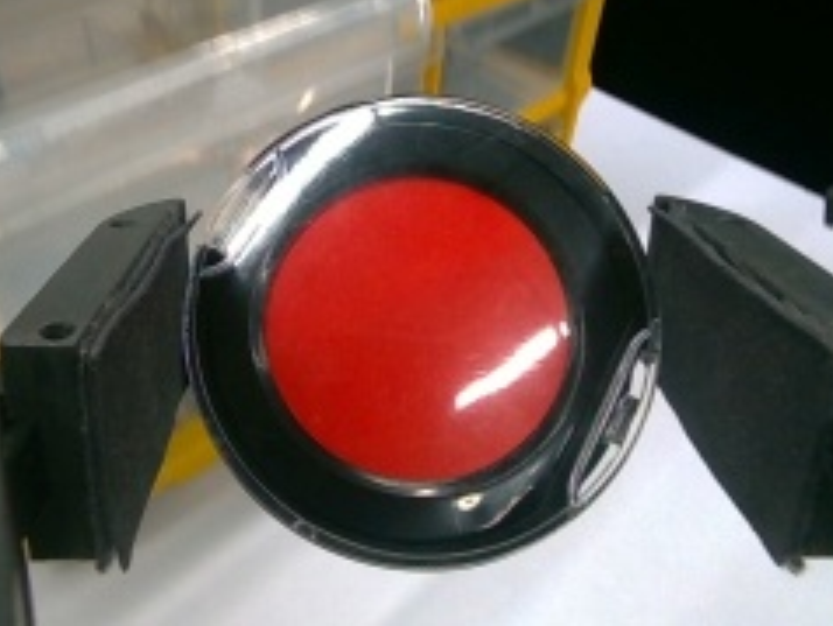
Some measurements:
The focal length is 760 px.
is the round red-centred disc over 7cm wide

no

